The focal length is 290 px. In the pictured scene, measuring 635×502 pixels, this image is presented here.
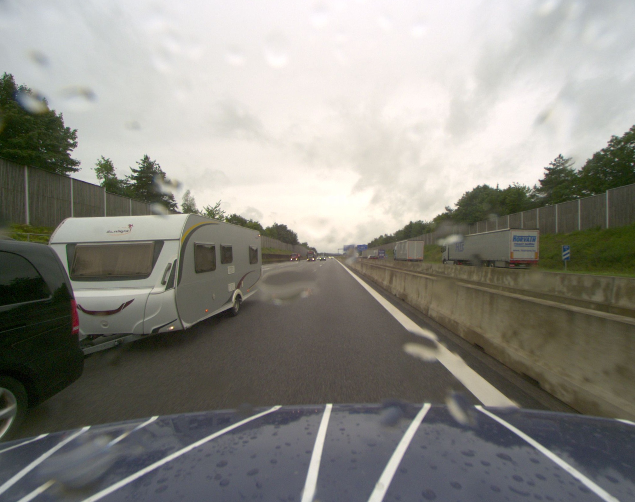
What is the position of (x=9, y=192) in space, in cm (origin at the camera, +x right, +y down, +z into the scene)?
(-2346, -439, 2330)

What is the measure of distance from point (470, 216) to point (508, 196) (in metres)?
11.4

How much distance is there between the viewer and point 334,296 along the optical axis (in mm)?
11586

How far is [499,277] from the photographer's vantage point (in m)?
10.9

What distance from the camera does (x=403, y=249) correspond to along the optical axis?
48.8 metres

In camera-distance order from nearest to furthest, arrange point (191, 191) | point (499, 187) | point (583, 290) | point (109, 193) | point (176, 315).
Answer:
point (176, 315) → point (583, 290) → point (109, 193) → point (191, 191) → point (499, 187)

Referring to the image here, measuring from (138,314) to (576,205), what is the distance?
52.2m

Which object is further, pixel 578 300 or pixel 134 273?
pixel 578 300

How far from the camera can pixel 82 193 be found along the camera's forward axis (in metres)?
29.9

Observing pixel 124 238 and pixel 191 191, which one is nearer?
pixel 124 238

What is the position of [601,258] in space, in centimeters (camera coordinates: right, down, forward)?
(2878, 76, 2820)

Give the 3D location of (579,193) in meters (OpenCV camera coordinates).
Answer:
(37.79, -8.25, 40.55)

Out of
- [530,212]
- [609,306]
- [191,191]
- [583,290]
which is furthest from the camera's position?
[191,191]

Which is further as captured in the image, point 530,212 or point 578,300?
point 530,212

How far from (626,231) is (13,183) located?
2253 inches

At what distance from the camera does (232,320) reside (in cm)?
774

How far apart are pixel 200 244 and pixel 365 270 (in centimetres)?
1639

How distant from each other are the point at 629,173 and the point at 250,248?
170 ft

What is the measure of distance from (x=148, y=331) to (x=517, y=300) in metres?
10.6

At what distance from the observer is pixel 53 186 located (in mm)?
26859

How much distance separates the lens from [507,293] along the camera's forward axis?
10252 mm

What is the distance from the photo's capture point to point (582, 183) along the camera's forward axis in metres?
40.3

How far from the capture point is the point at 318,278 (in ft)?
69.4
